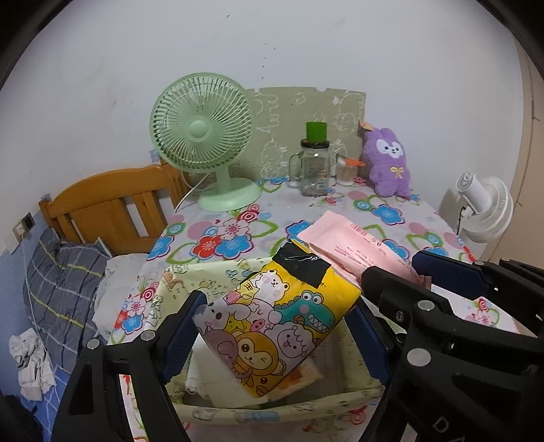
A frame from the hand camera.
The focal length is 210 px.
<question>Of the two, the spot at <220, 389> and the spot at <310, 183>, which is closest to the camera?</question>
<answer>the spot at <220, 389></answer>
<question>quick q: the spot at <138, 313> farther from cam than the spot at <323, 202>?</question>
<answer>nope</answer>
<question>the spot at <219, 345> further than 18 centimetres from cam</question>
<answer>nope</answer>
<question>Depth-wise, which is further back, the spot at <323, 346> or the spot at <239, 194>?</question>
<answer>the spot at <239, 194></answer>
<question>Report the point-to-point distance between the spot at <220, 389> and the spot at <323, 202>. No need to be exact. Don't use digits.</question>
<answer>forty-four centimetres</answer>
